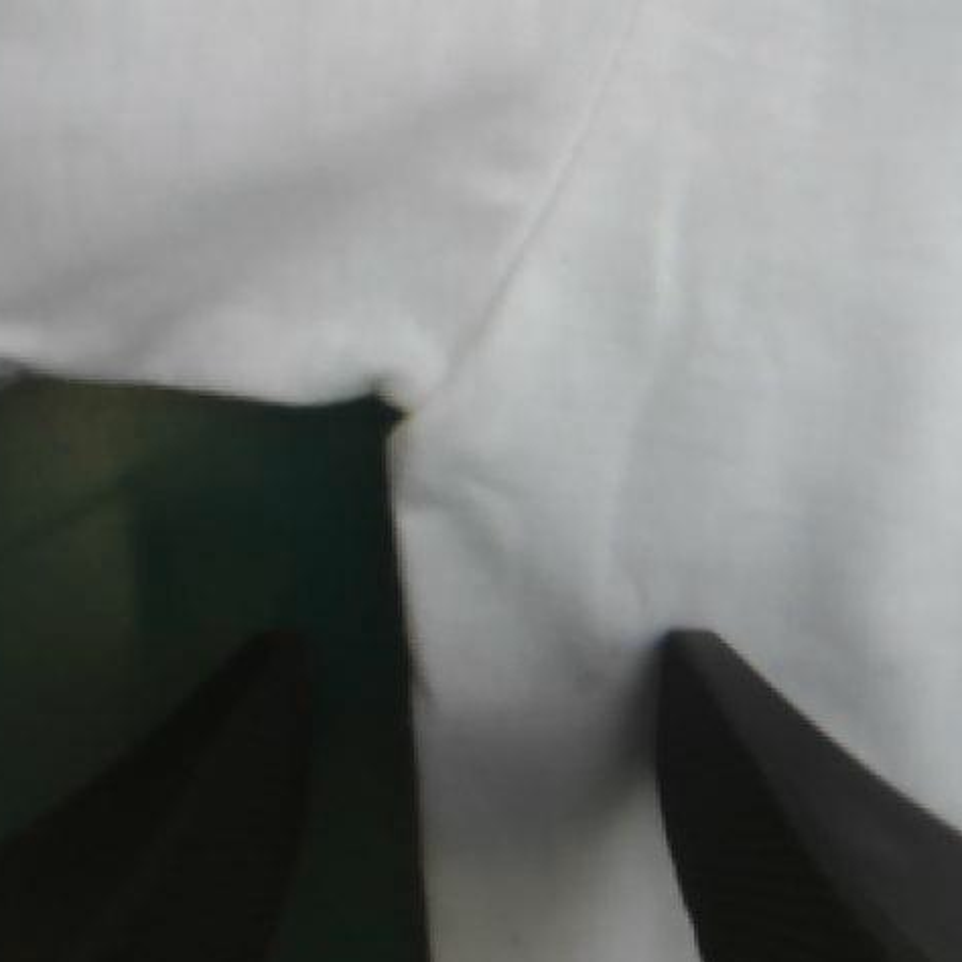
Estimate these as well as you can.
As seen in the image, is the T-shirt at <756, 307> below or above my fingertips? In the image, the T-shirt at <756, 307> is above the fingertips.
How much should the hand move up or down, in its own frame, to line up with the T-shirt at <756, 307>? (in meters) Move the gripper 0.046 meters up.
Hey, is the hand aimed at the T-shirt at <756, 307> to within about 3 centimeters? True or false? False.
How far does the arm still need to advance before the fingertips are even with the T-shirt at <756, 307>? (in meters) Estimated 0.009 meters.
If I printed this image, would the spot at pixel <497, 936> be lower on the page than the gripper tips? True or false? True.
